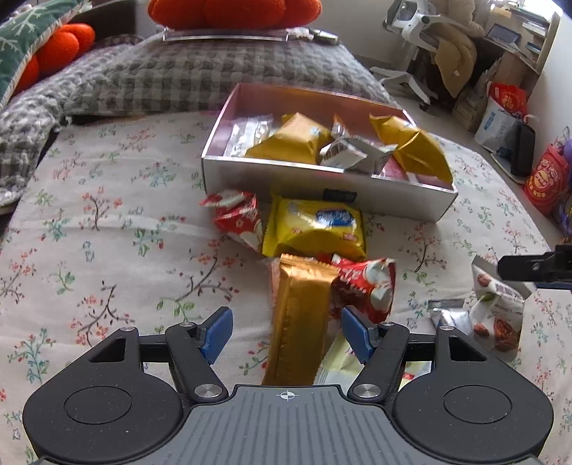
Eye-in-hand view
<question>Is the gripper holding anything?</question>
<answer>A tan, bar-shaped packet stands between the gripper's fingers, but it isn't clear whether they are touching it.</answer>
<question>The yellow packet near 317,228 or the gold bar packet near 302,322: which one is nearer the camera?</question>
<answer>The gold bar packet.</answer>
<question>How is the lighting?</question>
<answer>Bright and fairly even</answer>
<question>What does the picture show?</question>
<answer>A black gripper is over a flower-patterned cloth with scattered snack packets and an open box holding more of them.</answer>
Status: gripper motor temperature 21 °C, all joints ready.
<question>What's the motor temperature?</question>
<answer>The gripper motor temperature is 21 °C.</answer>
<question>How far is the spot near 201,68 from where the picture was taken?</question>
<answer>~33.7 centimetres.</answer>
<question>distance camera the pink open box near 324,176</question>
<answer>~23.1 centimetres.</answer>
